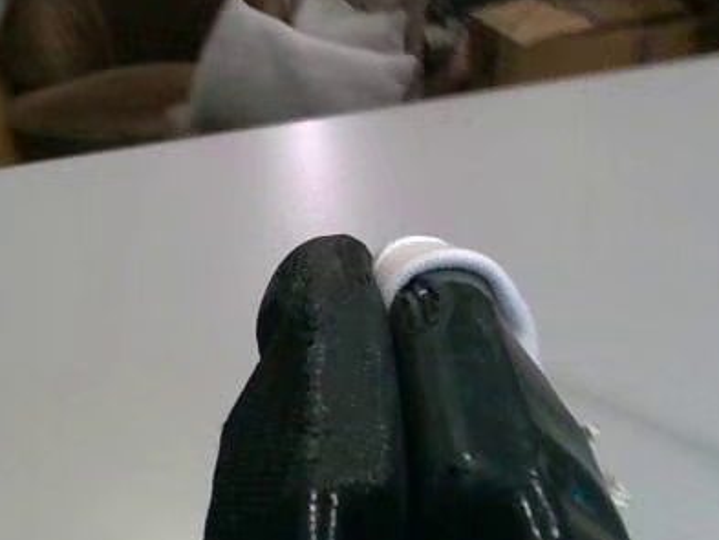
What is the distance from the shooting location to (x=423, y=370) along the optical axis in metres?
0.072

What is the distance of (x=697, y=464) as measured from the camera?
0.296 metres

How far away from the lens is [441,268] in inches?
3.48

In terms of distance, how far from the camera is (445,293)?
0.271ft
